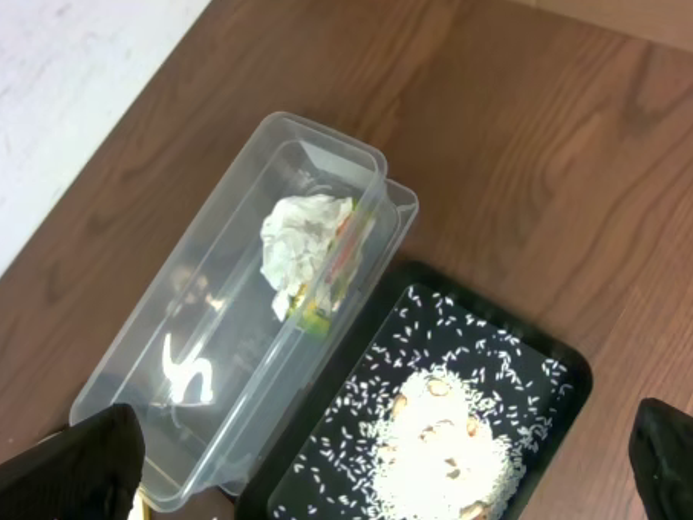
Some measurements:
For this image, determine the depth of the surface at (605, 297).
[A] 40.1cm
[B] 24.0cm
A
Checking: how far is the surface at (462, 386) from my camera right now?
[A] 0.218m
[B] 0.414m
B
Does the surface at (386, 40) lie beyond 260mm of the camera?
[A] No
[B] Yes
B
